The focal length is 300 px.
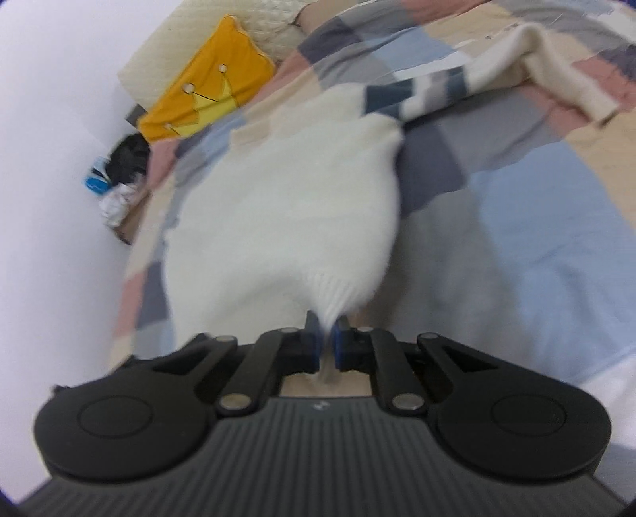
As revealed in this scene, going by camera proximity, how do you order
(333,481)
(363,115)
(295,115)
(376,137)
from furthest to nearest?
(295,115), (363,115), (376,137), (333,481)

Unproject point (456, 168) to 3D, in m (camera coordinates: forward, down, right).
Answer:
(0.334, -0.098, 0.167)

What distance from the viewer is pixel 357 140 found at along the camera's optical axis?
38.0cm

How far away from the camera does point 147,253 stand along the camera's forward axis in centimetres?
73.6

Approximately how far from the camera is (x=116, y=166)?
4.049 feet

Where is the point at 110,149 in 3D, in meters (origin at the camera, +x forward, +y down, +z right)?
(1.379, -0.582, -1.285)

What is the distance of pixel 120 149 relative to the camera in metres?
1.24

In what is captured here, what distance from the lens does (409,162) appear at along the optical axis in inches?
15.06

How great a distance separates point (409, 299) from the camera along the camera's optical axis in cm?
28.1

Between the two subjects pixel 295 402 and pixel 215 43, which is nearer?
pixel 295 402

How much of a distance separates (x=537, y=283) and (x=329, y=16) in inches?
39.58

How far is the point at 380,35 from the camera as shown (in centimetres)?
66.4

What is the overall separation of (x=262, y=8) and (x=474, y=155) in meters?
1.04

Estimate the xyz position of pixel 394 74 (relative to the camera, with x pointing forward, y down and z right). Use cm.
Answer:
(53.5, -36.2, 15.3)

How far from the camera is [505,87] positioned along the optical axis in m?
0.36

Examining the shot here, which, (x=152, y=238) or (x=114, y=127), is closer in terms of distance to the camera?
(x=152, y=238)

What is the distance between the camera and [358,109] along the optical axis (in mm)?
450

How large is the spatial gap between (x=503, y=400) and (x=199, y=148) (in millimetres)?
989

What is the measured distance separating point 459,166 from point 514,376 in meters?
0.33

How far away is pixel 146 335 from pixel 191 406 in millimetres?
592

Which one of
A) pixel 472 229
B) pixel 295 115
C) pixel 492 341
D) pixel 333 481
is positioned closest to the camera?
pixel 333 481

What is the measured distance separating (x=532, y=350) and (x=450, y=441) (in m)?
0.21
